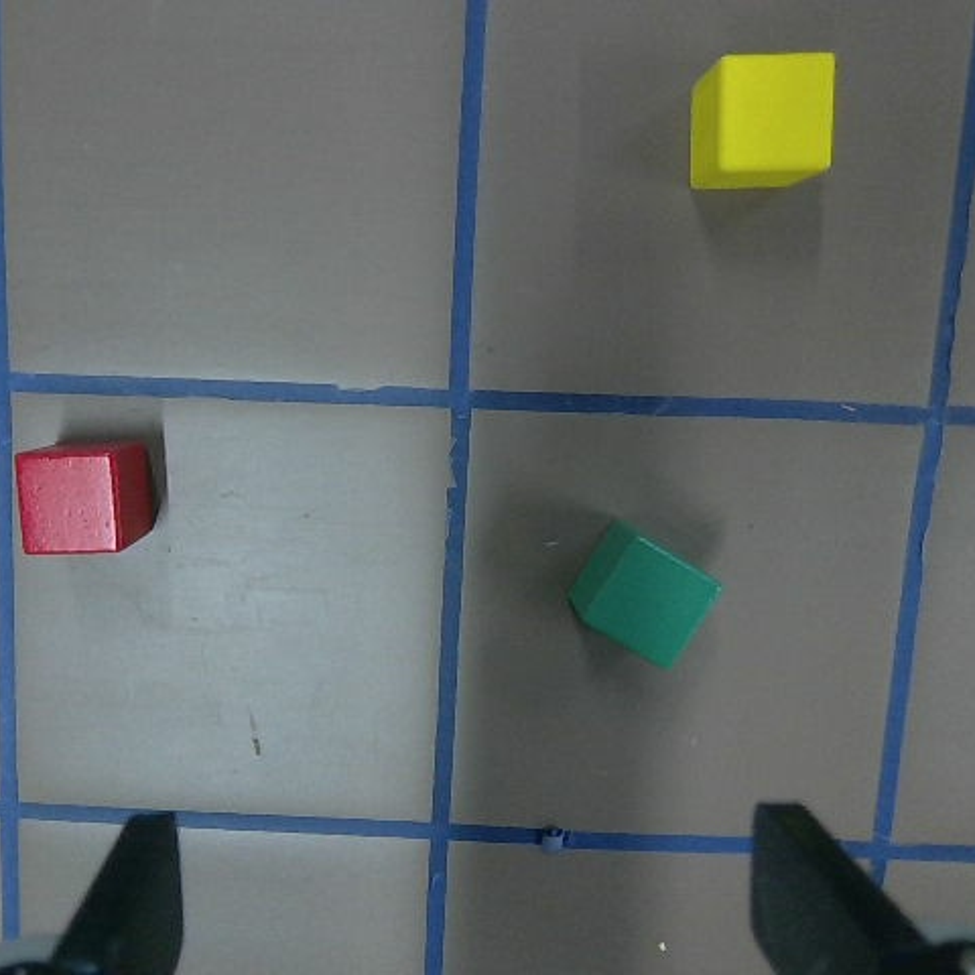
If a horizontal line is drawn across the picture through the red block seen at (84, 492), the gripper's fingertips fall below it.
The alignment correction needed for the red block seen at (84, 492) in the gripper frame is 154mm to the left and 27mm up.
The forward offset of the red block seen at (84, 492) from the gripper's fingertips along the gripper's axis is 285mm.
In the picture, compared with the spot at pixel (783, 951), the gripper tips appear higher.
